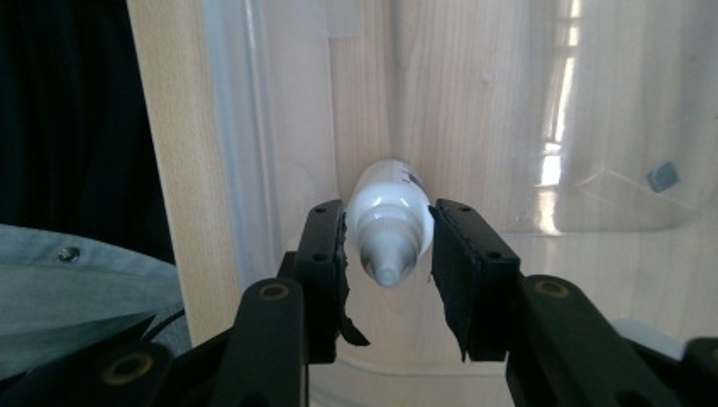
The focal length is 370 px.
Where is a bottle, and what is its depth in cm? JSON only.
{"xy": [390, 221], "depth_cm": 9.5}
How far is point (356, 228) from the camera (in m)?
0.102
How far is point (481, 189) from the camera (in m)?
0.172
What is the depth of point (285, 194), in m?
0.180
